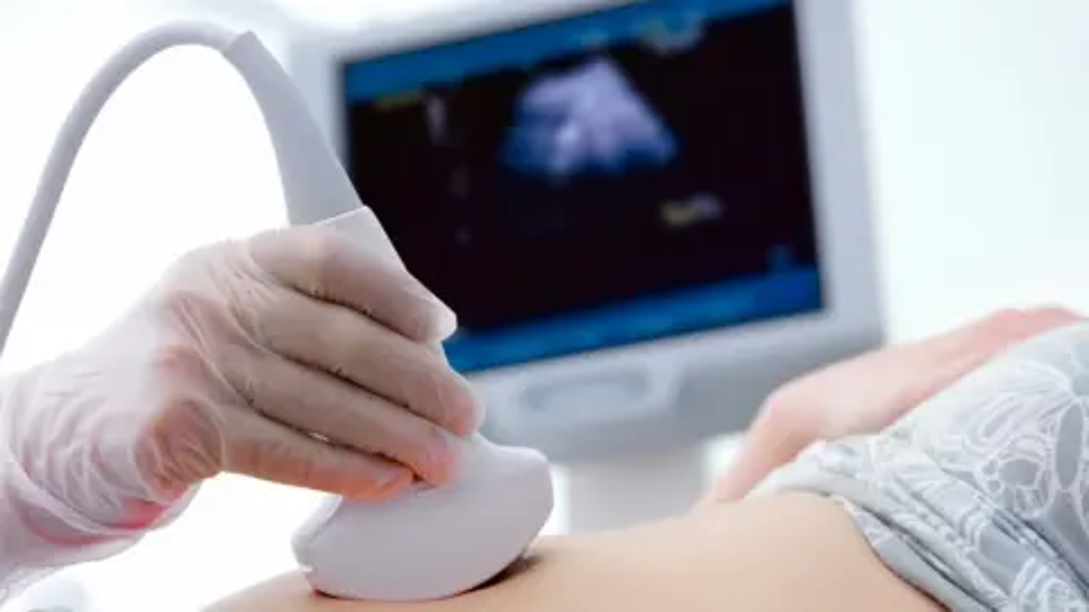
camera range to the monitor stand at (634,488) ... 143.6 cm
